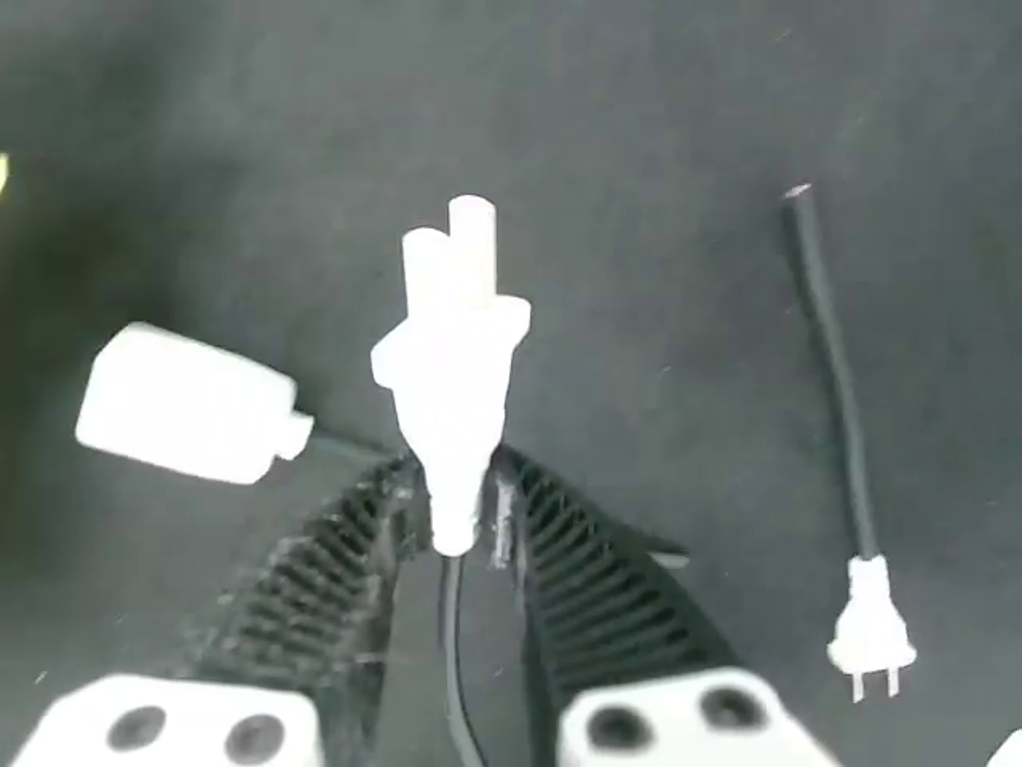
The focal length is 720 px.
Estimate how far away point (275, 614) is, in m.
0.090
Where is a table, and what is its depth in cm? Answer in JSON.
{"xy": [641, 128], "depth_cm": 18.7}
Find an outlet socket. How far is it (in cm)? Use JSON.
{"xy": [182, 409], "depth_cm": 19.3}
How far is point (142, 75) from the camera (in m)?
0.182
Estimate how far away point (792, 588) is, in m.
0.239
